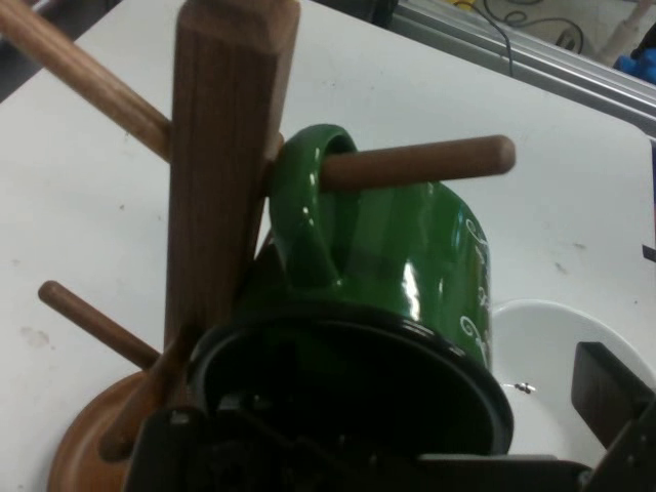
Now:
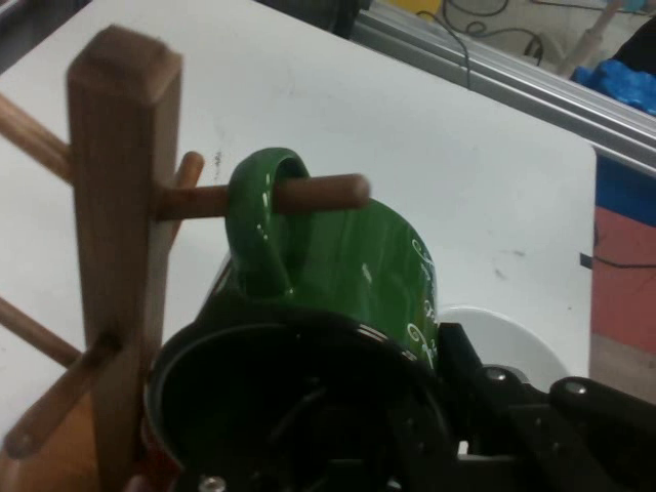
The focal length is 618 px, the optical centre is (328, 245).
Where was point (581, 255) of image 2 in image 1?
[644, 247]
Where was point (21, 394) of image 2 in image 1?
[74, 396]
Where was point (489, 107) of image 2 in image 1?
[537, 95]
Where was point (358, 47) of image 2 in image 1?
[399, 38]
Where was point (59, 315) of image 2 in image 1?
[111, 314]
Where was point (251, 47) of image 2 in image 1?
hidden
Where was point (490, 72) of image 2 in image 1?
[533, 61]
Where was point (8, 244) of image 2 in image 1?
[56, 242]
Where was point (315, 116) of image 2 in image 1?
[359, 108]
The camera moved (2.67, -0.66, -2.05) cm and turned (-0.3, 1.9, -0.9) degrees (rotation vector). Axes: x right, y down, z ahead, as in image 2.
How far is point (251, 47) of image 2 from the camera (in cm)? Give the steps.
In image 1: hidden, so can't triangulate
Depth by eye ≈ 71.6 cm
